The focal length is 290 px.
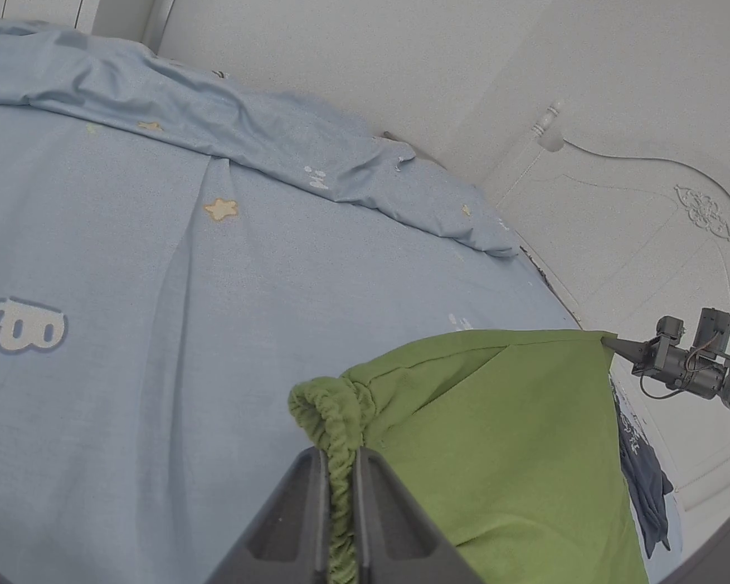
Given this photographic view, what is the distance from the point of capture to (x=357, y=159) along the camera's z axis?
45.5cm

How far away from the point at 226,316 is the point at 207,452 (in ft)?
0.29

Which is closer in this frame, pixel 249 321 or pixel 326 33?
pixel 249 321

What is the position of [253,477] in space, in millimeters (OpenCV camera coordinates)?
(-54, 93, 121)

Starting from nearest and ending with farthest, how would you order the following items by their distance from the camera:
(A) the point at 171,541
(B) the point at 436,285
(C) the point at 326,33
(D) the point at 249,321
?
(A) the point at 171,541, (D) the point at 249,321, (B) the point at 436,285, (C) the point at 326,33

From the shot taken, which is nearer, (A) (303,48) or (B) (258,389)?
(B) (258,389)

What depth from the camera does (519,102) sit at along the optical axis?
117.7cm

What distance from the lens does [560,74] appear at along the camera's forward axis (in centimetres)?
98.1

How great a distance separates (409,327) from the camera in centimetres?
28.8

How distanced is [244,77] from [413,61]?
787 millimetres

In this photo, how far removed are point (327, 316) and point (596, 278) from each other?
39.20 inches

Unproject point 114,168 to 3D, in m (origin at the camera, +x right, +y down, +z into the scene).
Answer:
(-0.236, -0.121, 0.204)

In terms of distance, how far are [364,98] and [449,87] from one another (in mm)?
472

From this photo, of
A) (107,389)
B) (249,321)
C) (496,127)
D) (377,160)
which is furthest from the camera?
(496,127)

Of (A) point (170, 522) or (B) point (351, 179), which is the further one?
(B) point (351, 179)

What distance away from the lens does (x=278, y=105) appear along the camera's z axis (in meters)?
0.43

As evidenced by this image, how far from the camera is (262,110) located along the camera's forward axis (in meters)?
0.36

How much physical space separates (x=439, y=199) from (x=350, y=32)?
3.475ft

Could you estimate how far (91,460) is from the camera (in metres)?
0.08

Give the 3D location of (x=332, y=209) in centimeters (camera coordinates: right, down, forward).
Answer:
(-4.2, -11.2, 38.3)

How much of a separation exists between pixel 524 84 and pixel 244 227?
159.5cm

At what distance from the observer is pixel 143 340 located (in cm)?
13.3

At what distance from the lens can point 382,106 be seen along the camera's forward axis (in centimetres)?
130.7
